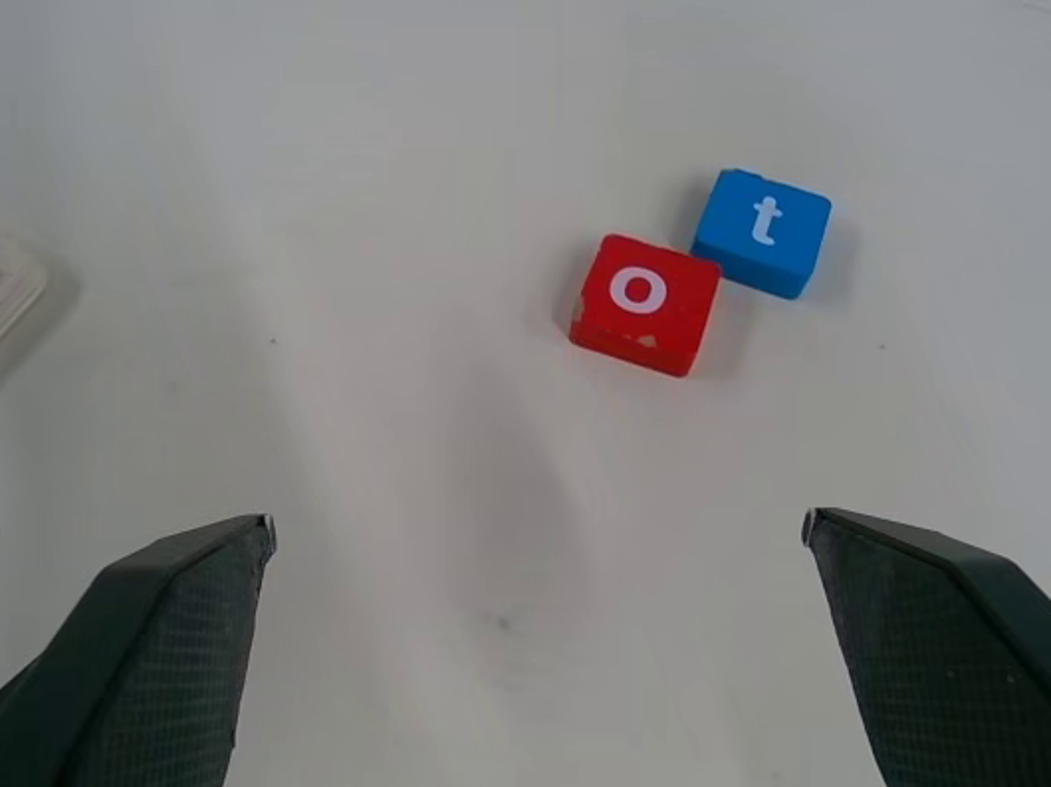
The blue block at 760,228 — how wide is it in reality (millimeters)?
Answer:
~32 millimeters.
